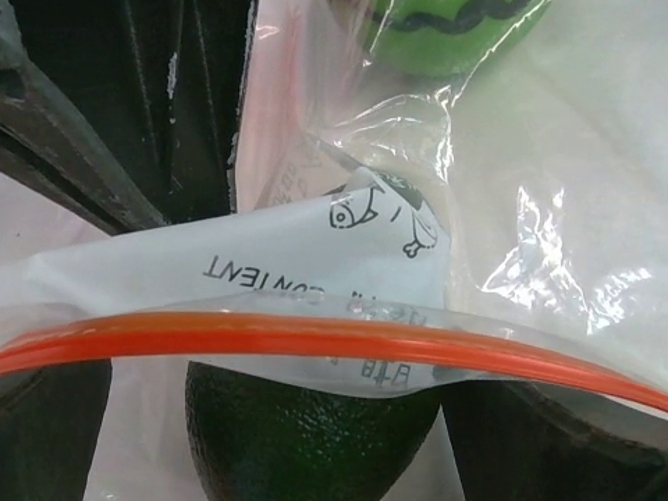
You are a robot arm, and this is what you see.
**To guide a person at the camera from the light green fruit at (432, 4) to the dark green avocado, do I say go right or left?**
left

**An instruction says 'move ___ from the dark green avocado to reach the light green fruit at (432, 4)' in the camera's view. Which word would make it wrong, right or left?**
left

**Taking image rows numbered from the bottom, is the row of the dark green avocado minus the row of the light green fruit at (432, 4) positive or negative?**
negative

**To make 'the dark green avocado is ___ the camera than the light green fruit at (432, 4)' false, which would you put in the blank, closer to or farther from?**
farther from

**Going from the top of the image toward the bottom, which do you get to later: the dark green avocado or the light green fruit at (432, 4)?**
the dark green avocado

